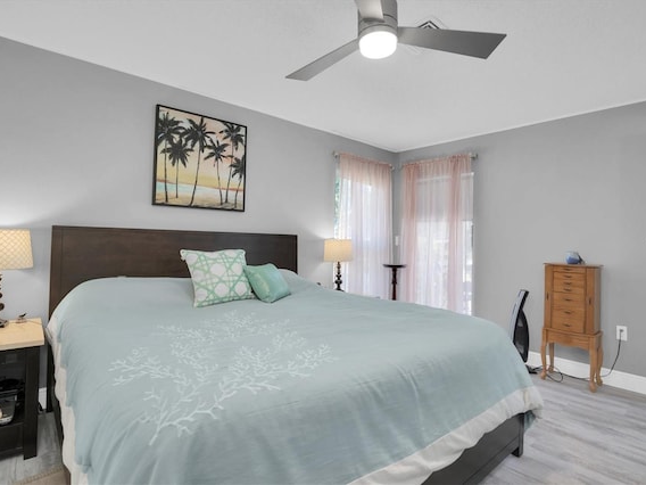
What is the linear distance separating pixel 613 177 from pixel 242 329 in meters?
3.52

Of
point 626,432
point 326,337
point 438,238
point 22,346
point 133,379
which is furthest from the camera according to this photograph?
point 438,238

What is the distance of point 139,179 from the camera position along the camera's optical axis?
2.88 meters

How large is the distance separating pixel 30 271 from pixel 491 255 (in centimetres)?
418

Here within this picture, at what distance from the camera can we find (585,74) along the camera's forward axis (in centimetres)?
268

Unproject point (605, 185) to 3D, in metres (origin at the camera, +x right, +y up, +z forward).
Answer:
(2.59, 0.53, 3.33)

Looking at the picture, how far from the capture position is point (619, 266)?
3235 millimetres

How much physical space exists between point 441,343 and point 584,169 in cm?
294

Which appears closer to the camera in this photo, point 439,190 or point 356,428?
point 356,428

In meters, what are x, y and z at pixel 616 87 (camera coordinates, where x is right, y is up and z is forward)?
(2.33, 1.23, 2.88)

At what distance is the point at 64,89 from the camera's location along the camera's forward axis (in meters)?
2.56

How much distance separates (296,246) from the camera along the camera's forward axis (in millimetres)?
3765

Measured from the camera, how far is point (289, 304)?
2458mm

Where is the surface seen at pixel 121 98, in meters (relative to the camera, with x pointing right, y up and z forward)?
(-1.54, 1.10, 2.78)

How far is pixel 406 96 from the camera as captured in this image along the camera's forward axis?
3142 mm

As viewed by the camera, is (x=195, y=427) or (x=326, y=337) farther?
(x=326, y=337)

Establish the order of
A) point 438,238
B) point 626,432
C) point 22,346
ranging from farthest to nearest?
point 438,238
point 626,432
point 22,346

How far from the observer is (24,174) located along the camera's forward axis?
2.43m

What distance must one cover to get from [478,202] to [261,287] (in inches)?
112

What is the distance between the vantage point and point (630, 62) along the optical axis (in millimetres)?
2481

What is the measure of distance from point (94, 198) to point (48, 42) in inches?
40.9

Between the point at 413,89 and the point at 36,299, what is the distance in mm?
3199

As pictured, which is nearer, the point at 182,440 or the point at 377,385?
the point at 182,440
